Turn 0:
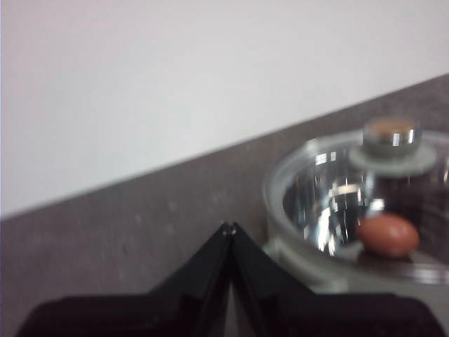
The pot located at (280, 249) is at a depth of 271 millimetres.
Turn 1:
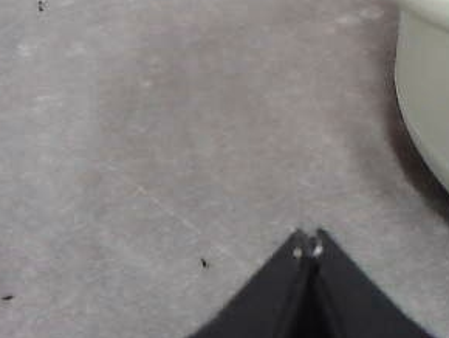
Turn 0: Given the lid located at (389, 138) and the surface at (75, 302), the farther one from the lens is the lid located at (389, 138).
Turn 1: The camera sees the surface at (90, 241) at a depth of 292 millimetres.
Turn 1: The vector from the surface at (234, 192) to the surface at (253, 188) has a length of 8 millimetres.
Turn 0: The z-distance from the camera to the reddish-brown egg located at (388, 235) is 315 millimetres.
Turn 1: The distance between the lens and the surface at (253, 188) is 306 millimetres.
